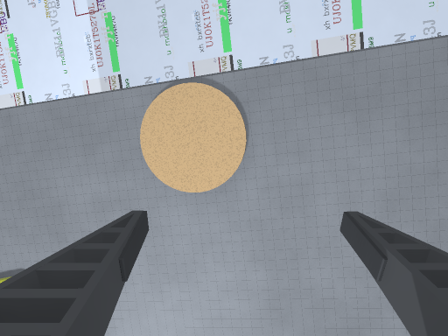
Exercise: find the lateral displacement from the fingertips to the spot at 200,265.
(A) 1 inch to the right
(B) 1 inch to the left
B
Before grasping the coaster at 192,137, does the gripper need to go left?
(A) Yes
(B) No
A
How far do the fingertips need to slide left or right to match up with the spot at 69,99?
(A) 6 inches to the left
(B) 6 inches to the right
A
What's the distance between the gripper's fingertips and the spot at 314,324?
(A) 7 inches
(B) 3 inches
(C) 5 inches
A
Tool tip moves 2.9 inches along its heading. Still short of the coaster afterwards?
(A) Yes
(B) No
A
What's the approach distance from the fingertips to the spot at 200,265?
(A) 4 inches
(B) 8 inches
A
